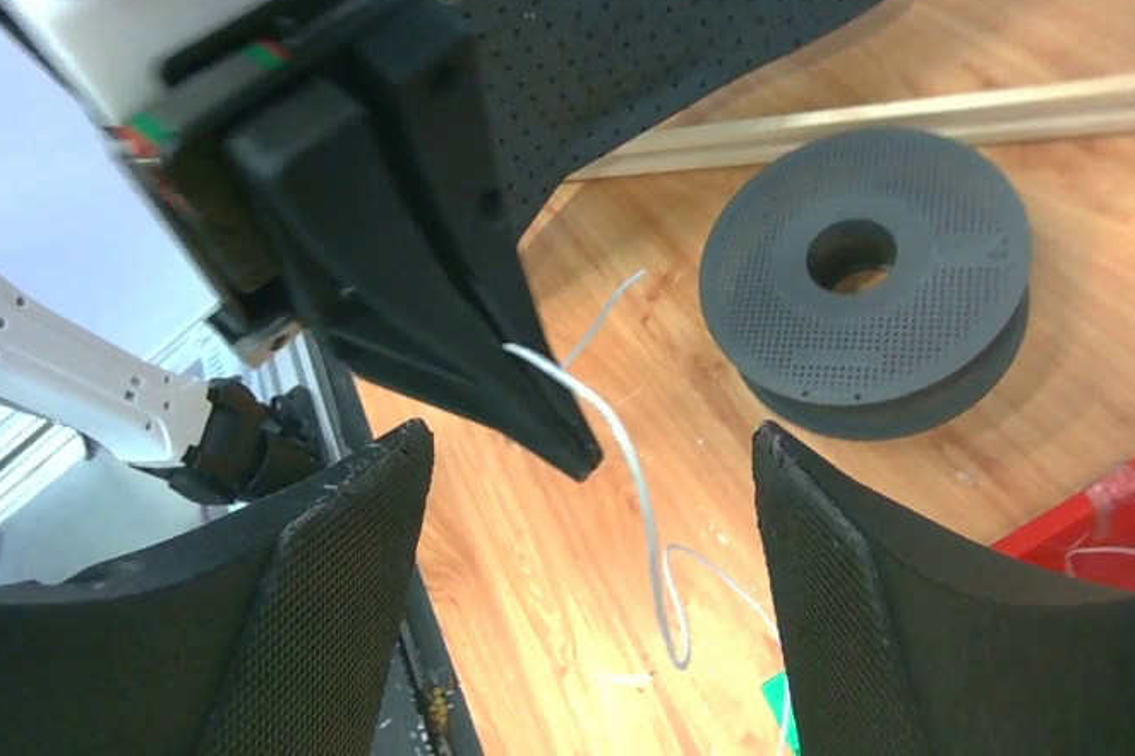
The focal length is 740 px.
**Question:** is the grey disc thinner than 38 cm across
a. Yes
b. No
**Answer:** a. Yes

**Question:** From this vantage point, how far off is the grey disc?
a. 68 cm
b. 34 cm
c. 48 cm
d. 95 cm
**Answer:** c. 48 cm

